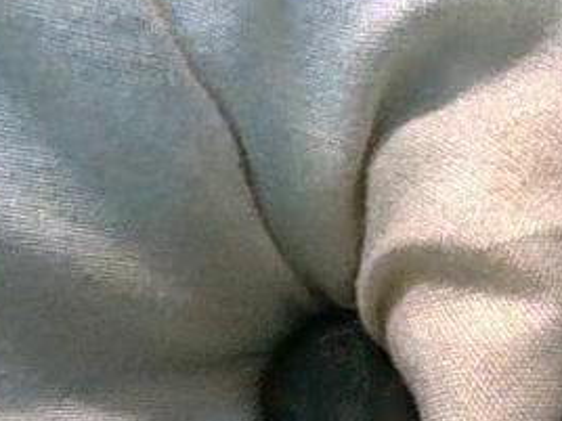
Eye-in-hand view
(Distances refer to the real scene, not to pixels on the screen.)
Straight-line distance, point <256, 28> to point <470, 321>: 3 cm.
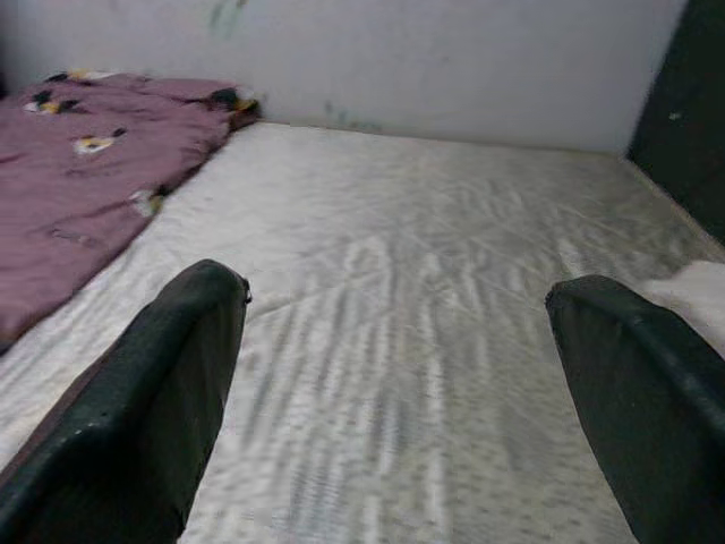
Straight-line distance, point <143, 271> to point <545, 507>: 63 cm.
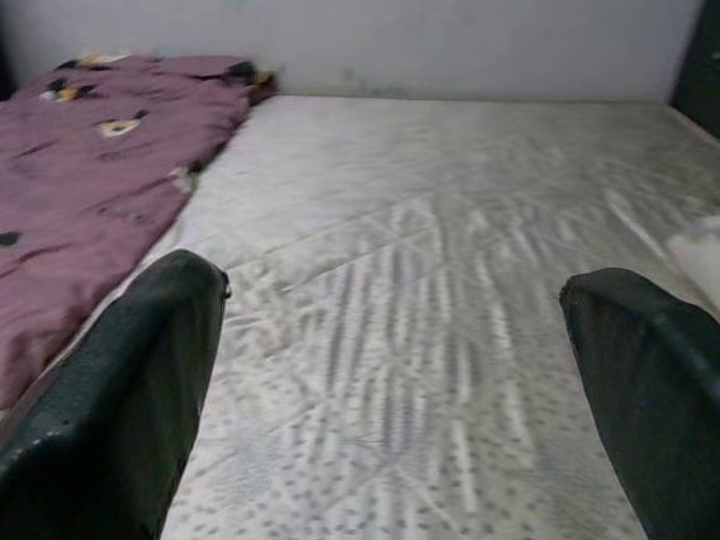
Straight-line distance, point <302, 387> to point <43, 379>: 53 cm.
